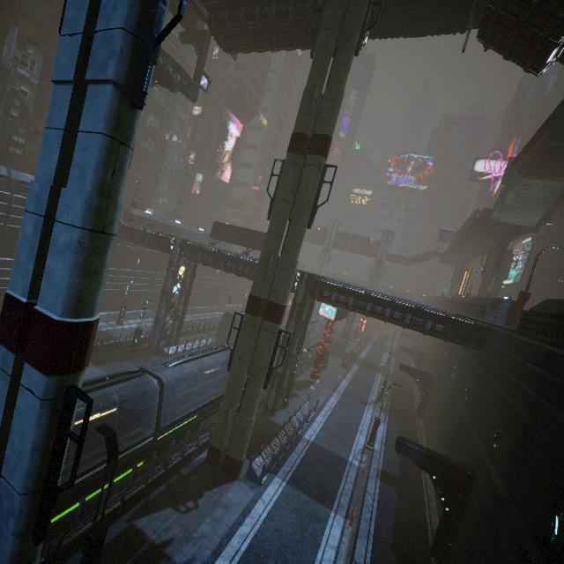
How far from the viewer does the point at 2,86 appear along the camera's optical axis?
1220 inches

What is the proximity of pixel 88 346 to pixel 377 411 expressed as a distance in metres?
27.6

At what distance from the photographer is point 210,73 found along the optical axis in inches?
2323

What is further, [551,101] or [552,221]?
[551,101]

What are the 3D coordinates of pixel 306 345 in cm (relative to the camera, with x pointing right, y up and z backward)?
(326, -859, -3791)

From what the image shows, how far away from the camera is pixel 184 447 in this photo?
16.7 m

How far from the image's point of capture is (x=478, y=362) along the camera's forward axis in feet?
59.6

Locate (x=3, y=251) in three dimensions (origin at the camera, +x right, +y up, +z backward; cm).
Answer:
(-2604, 284, -2633)

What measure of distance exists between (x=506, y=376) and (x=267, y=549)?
1358 centimetres

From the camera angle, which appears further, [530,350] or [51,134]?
[530,350]

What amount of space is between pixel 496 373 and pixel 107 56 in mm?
19512

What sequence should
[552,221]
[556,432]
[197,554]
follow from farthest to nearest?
[552,221] → [197,554] → [556,432]

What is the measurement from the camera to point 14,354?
5852 millimetres

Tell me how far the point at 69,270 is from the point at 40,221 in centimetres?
140

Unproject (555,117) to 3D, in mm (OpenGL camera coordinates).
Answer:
(18921, 11365, -19500)

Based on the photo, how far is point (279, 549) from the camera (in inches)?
496

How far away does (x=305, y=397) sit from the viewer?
2805cm

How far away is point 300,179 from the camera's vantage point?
1534cm

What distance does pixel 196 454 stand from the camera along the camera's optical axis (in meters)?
16.6

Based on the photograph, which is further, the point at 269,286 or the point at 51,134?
the point at 269,286

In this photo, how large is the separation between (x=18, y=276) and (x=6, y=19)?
45.7m

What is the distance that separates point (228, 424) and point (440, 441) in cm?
1640

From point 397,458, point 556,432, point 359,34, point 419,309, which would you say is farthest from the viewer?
point 397,458
